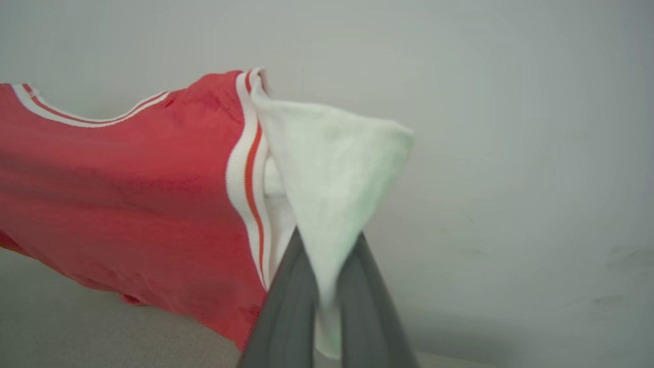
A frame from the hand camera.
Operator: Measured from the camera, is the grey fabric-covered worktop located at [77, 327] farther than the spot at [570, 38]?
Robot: Yes
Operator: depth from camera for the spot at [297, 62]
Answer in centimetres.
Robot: 23.9 cm
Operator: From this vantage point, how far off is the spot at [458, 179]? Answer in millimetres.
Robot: 278 mm
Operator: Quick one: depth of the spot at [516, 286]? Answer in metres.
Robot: 0.348 m
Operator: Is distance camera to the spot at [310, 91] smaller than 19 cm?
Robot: No
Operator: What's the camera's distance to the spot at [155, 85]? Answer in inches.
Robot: 10.6 in
